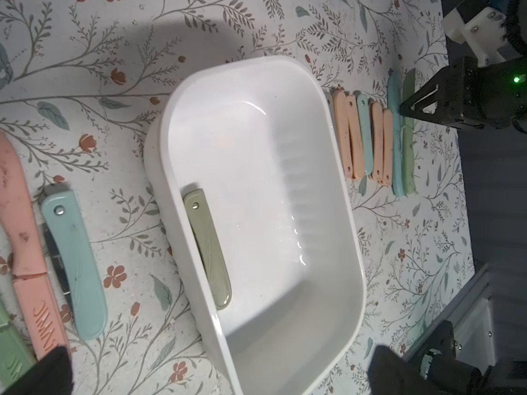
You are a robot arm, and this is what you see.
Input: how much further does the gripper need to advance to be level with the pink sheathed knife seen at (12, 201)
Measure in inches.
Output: Roughly 3.9 inches.
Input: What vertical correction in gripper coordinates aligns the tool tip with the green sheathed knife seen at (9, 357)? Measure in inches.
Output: Down 3.2 inches.
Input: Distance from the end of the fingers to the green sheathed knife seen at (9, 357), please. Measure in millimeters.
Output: Roughly 161 millimeters.
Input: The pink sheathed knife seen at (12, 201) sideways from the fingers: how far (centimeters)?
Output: Left 12.5 centimeters.
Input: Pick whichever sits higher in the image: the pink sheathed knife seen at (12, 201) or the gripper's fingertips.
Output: The pink sheathed knife seen at (12, 201).
